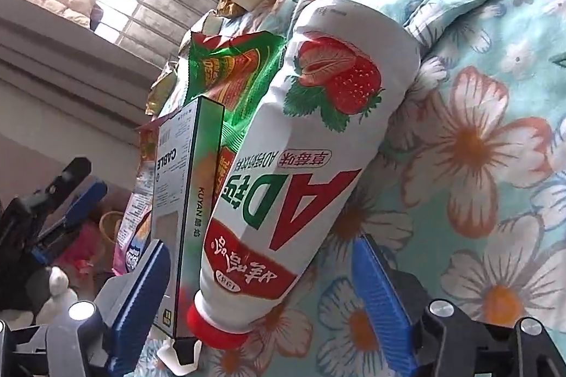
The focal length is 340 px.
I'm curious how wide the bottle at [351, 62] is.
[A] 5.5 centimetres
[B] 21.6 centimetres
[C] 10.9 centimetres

[A] 5.5 centimetres

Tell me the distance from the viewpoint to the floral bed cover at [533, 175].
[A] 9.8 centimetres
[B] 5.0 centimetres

[A] 9.8 centimetres

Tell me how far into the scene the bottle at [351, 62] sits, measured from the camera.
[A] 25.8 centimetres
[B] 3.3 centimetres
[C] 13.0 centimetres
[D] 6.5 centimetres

[C] 13.0 centimetres

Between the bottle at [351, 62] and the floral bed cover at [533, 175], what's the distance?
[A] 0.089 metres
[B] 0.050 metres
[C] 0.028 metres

[A] 0.089 metres

